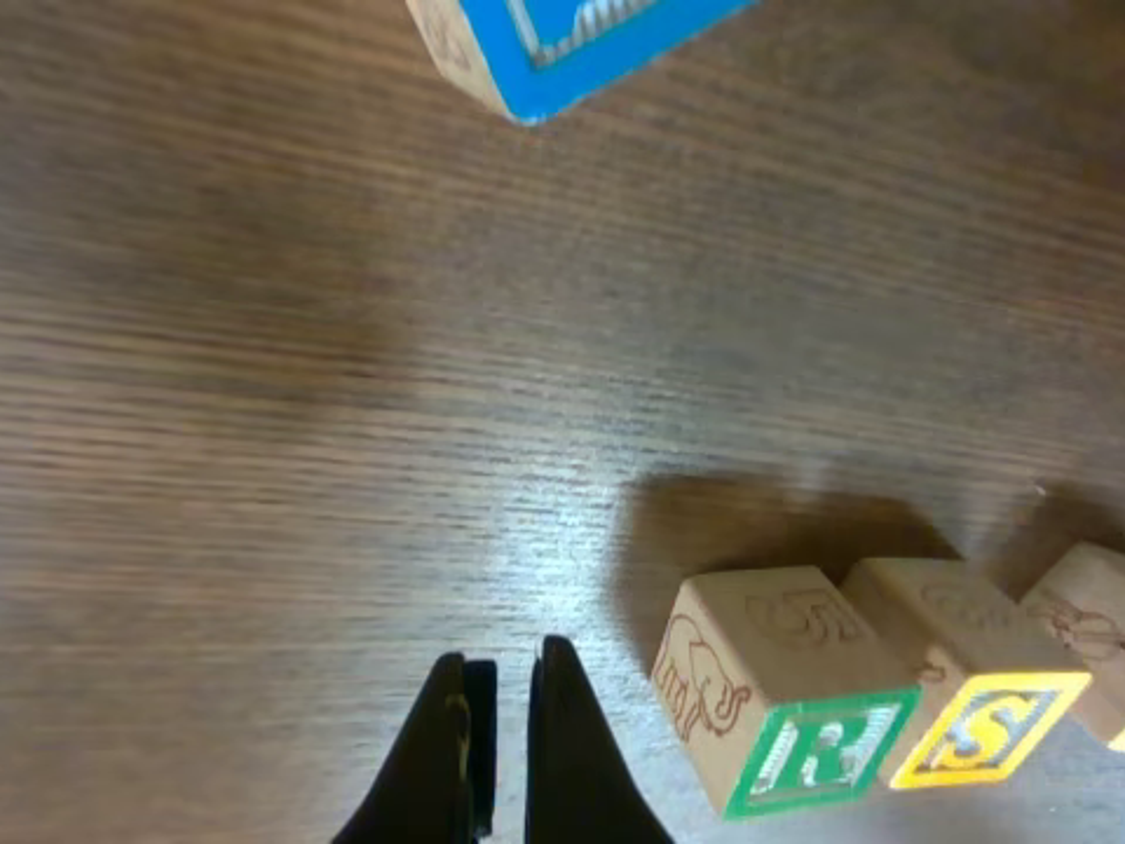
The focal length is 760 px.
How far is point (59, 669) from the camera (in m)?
0.120
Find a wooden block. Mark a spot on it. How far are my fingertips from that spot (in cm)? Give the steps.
Where the fingertips would meet: pixel (475, 693), depth ≈ 9.5 cm
Wooden block: pixel (1001, 678), depth ≈ 12.5 cm
Ahead = object depth − fingertip depth = 12.5 − 9.5 = 3.0 cm
Right of the fingertips ≈ 8.7 cm
Down from the fingertips ≈ 0.8 cm
Total distance = √(ahead² + right² + down²) = √(3.0² + 8.7² + 0.8²) = 9.2 cm
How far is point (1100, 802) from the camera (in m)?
0.231
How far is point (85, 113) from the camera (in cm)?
8.3
